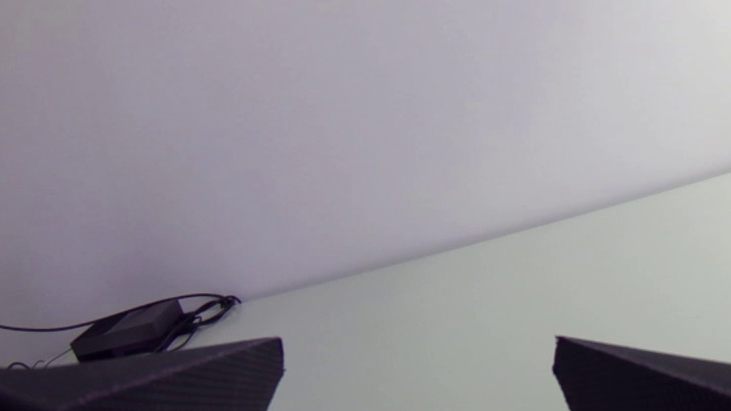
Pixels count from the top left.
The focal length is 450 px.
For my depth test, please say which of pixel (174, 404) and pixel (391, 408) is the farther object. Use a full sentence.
Comparing pixel (391, 408) and pixel (174, 404), the more distant object is pixel (391, 408).

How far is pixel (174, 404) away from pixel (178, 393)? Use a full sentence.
In the real scene, pixel (174, 404) and pixel (178, 393) are separated by 0.2 cm, point to point.

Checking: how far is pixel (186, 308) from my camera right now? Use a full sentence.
Pixel (186, 308) lies at roughly 88.2 cm from the camera.

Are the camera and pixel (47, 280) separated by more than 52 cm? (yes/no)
yes

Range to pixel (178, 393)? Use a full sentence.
Pixel (178, 393) is at a depth of 6.6 cm.

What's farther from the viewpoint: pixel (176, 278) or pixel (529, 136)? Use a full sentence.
Of pixel (176, 278) and pixel (529, 136), the more distant from the viewpoint is pixel (176, 278).

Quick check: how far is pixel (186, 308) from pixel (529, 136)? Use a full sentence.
The distance separating pixel (186, 308) and pixel (529, 136) is roughly 75.6 cm.

